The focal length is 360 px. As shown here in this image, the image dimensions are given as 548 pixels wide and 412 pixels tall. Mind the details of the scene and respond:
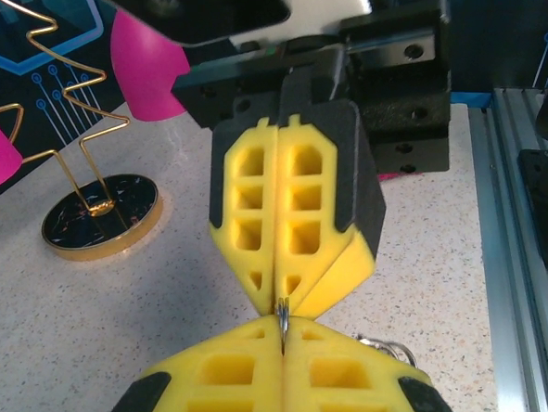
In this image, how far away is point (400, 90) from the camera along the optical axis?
0.128 meters

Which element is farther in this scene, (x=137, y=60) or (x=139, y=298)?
(x=139, y=298)

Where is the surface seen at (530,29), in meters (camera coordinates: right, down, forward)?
(0.414, -0.285, 0.569)

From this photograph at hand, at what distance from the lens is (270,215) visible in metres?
0.111

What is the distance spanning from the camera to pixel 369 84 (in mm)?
133

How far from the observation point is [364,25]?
116 mm

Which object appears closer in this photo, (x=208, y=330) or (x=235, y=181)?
(x=235, y=181)

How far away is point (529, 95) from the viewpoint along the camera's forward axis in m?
0.607

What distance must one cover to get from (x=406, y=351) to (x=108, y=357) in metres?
0.275

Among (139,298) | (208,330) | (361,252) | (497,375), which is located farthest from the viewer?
(139,298)

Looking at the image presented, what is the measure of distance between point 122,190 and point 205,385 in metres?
0.496

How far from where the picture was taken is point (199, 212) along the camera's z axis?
1.604 feet

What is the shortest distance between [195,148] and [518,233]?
18.81 inches

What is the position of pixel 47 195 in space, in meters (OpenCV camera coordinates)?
(-0.356, -0.017, 0.567)

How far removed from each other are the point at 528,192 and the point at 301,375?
0.471 m

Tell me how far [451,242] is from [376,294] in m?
0.110

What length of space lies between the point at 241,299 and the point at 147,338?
9.8 cm

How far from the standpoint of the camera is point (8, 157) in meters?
0.340

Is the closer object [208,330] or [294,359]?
[294,359]

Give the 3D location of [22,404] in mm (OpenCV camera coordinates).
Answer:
(-222, 175, 320)

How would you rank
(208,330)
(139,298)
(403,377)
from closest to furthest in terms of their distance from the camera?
1. (403,377)
2. (208,330)
3. (139,298)

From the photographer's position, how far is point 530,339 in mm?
306

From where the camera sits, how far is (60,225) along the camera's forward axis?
471 millimetres
